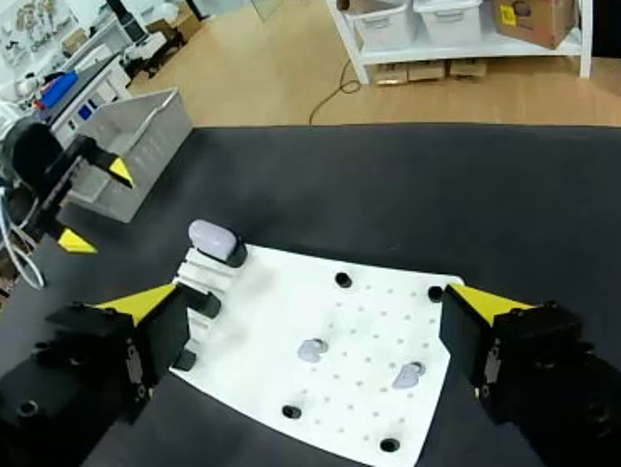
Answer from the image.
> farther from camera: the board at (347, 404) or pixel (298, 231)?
pixel (298, 231)
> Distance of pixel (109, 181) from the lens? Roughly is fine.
46 cm
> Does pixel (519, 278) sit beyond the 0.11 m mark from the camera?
yes
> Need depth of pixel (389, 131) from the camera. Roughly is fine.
39 cm
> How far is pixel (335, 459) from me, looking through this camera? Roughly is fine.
23 cm
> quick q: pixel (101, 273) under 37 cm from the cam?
no
